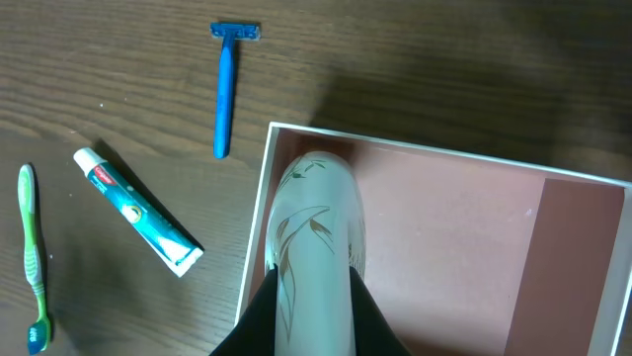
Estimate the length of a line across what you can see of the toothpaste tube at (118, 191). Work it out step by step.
True size: about 14.4 cm
Opposite edges: (78, 151), (191, 264)
Apparent size = sqrt((191 - 78)^2 + (264 - 151)^2) = 160 px
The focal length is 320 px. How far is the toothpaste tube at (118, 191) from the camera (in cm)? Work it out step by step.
Depth = focal length * true size / apparent size = 320 * 14.4 / 160 = 28.8 cm
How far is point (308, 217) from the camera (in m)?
0.09
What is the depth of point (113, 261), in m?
0.31
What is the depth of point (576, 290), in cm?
18.5
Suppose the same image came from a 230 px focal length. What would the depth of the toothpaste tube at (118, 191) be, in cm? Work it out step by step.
Depth = focal length * true size / apparent size = 230 * 14.4 / 160 = 20.7 cm
